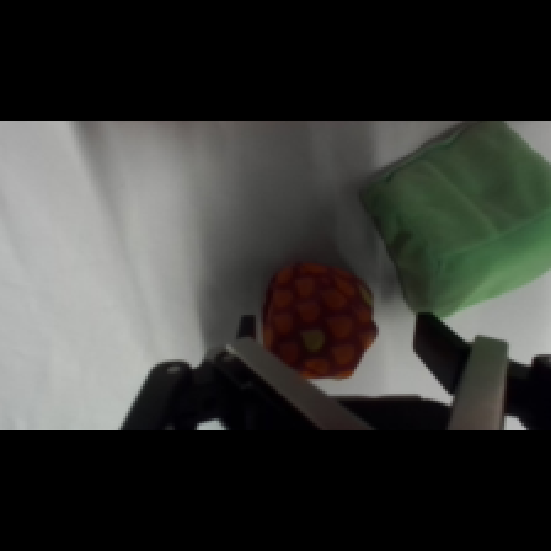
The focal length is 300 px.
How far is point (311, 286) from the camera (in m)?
0.153
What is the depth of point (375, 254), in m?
0.186
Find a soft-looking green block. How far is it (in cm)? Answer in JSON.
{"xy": [463, 220], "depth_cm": 14.8}
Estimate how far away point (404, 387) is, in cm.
21.6
